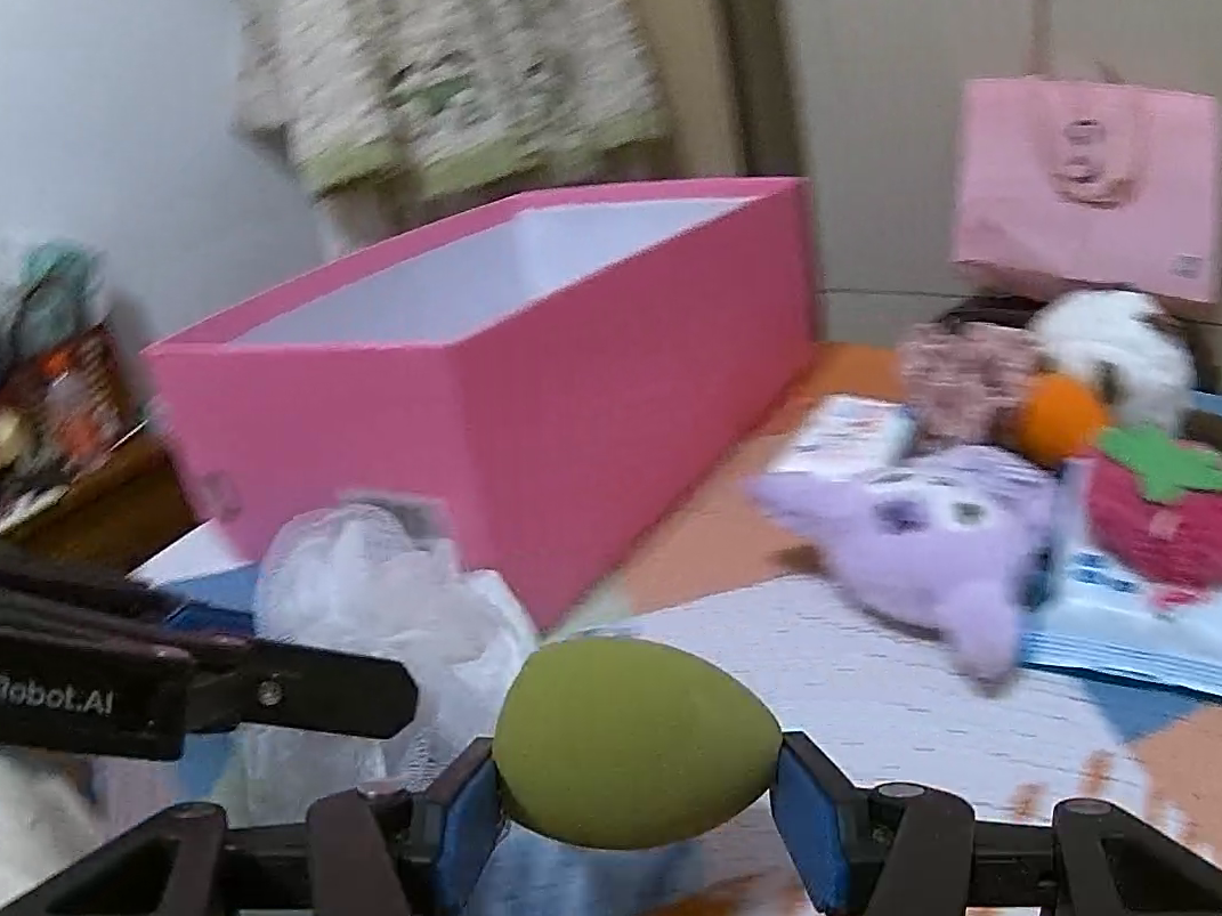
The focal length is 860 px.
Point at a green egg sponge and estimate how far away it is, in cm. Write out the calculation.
Location: (626, 745)
Opposite edges: (500, 718), (770, 778)
Size in pixels = sqrt((770 - 500)^2 + (778 - 718)^2) = 277 px
Actual size ≈ 4.5 cm
Distance from the camera = focal length * actual size / size in pixels = 860 * 4.5 / 277 = 14.0 cm
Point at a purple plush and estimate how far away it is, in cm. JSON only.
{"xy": [937, 540], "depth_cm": 25.2}
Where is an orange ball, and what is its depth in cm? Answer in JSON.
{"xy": [1063, 415], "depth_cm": 31.9}
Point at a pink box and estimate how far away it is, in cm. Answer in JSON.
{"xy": [544, 364], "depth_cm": 27.9}
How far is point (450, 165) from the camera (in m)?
1.02
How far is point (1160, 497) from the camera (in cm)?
21.9
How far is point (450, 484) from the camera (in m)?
0.26
